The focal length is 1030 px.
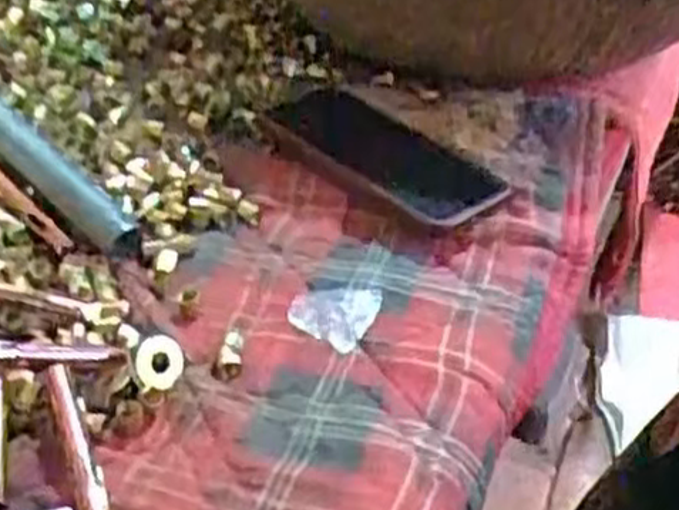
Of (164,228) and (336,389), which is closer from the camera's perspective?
(336,389)

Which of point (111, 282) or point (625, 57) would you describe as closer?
point (111, 282)

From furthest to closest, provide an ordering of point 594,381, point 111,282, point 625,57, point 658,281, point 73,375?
point 658,281
point 594,381
point 625,57
point 111,282
point 73,375

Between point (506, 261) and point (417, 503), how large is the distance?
0.199m

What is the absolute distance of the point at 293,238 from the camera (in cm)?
60.1

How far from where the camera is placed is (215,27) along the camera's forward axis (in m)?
0.765

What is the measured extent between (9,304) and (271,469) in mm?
154

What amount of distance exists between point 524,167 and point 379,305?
18.0 centimetres

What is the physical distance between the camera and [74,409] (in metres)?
0.466

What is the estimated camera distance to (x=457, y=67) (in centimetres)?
70.8

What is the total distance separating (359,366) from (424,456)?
67mm

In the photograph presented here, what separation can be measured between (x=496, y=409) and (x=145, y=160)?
0.262m

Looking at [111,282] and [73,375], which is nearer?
[73,375]

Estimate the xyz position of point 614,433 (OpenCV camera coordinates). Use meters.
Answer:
(0.319, 0.207, 1.170)

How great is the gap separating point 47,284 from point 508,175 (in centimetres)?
29.9

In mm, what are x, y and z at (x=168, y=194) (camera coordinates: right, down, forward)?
(-99, -35, 611)

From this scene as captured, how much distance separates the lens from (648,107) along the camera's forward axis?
830 mm

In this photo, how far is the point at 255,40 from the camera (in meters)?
0.742

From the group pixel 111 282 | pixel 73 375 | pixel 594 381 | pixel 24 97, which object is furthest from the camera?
pixel 594 381

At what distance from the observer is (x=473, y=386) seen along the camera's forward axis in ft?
1.664

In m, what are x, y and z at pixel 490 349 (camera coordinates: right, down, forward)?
(0.079, 0.050, 0.537)

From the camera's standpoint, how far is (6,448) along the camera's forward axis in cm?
45.0

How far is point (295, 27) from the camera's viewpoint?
29.86 inches
